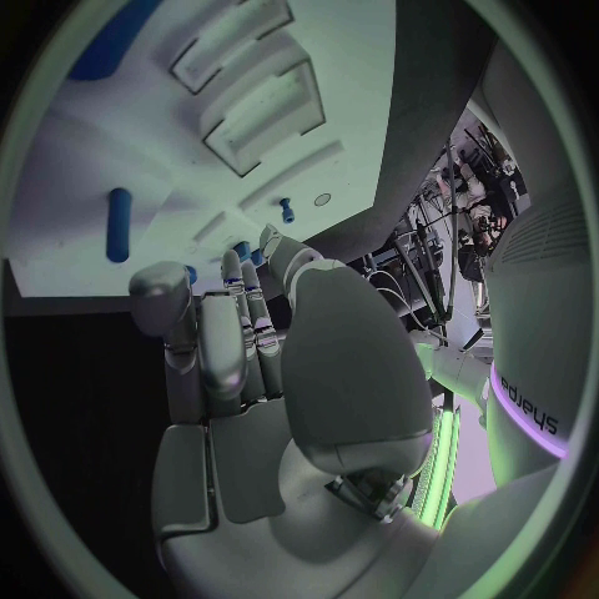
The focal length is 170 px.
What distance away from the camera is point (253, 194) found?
0.15m

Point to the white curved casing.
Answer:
(533, 388)

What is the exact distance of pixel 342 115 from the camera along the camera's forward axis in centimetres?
9.7

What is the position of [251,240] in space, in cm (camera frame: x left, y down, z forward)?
(5.8, -6.4, 22.0)

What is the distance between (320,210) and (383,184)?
0.11m

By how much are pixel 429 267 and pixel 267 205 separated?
727 millimetres

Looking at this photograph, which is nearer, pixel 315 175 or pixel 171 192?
pixel 171 192

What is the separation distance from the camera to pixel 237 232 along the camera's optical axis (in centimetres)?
19.4

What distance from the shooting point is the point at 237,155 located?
0.09 metres

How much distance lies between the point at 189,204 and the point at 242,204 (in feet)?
0.18

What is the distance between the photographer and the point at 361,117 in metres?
0.10

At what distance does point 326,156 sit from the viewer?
0.13 meters

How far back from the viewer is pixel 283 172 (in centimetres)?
13.8

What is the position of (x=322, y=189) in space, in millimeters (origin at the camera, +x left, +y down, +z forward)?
(-31, -98, 172)

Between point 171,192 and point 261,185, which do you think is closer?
point 171,192

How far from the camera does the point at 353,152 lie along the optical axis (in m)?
0.14

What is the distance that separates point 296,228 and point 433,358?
1.568ft

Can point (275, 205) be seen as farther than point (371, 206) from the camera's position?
No
